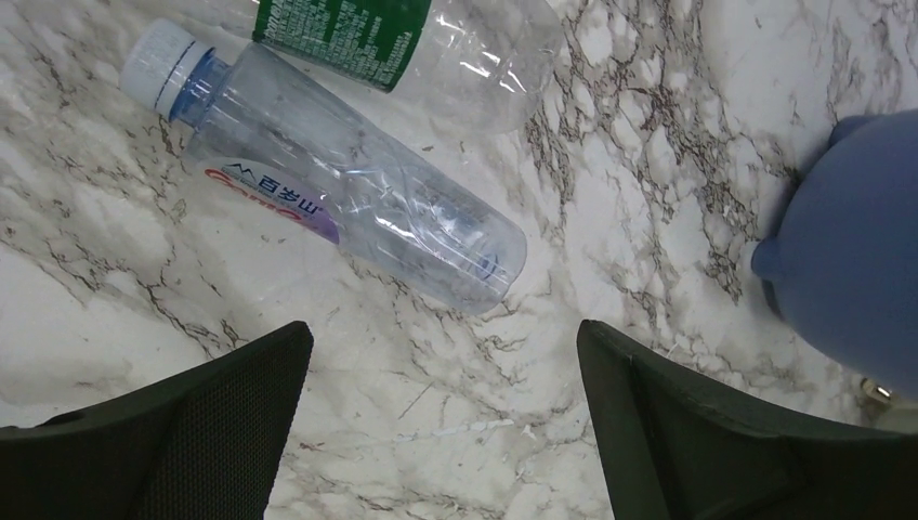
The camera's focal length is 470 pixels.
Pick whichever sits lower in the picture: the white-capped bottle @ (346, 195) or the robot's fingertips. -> The robot's fingertips.
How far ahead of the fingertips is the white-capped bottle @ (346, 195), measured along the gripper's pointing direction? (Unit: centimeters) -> About 6.8 centimeters.
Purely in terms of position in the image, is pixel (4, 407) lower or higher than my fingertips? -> Lower.
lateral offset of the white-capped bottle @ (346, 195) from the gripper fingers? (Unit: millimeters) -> 41 millimeters to the left.
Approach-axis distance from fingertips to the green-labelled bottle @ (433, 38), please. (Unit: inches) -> About 6.0 inches.
